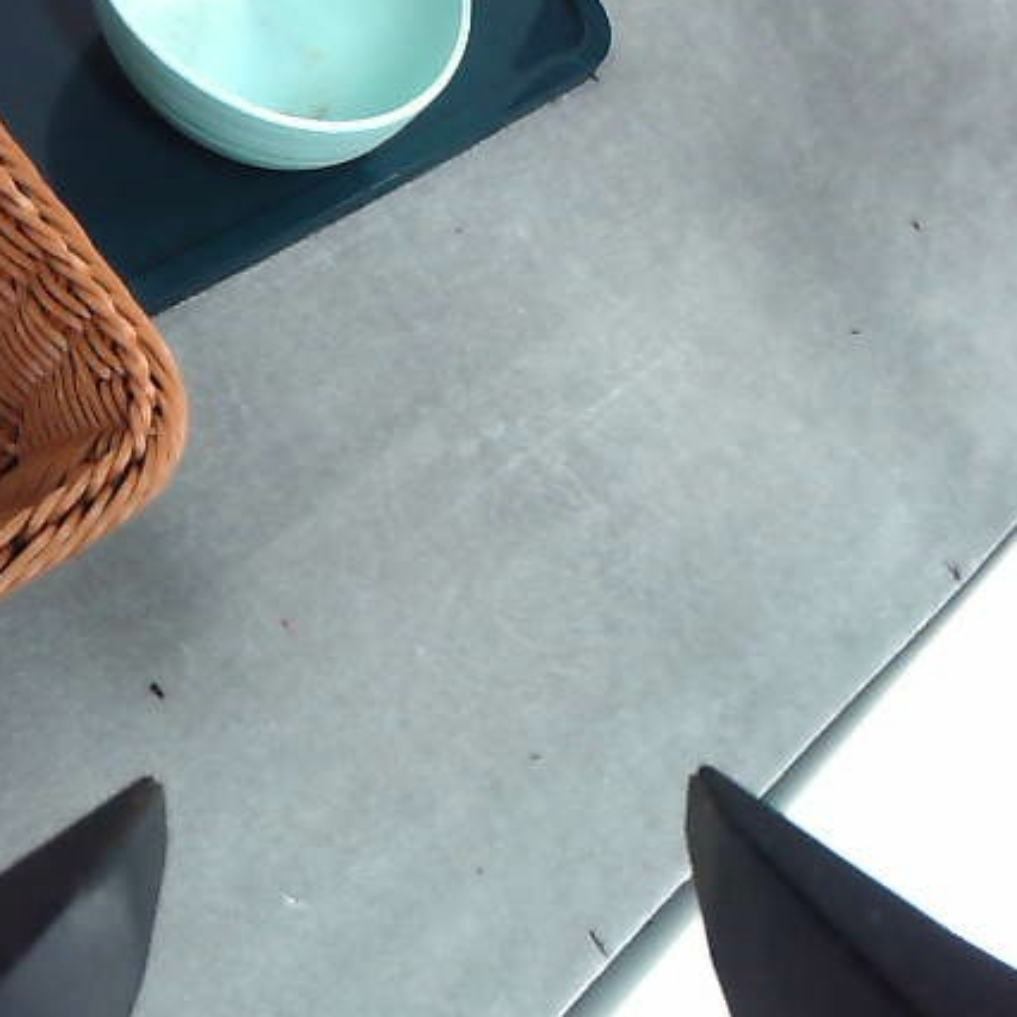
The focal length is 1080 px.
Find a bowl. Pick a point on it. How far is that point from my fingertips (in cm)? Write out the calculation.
Where the fingertips would meet: pixel (439, 803), depth ≈ 12.3 cm
Bowl: pixel (285, 56), depth ≈ 38.4 cm
Forward = object depth − fingertip depth = 38.4 − 12.3 = 26.1 cm
Right of the fingertips ≈ -5.2 cm
Down from the fingertips ≈ -20.2 cm
Distance = √(forward² + right² + down²) = √(26.1² + (-5.2)² + (-20.2)²) = 33.4 cm
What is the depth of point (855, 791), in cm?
39.3
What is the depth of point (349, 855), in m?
0.321
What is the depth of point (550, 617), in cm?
36.7
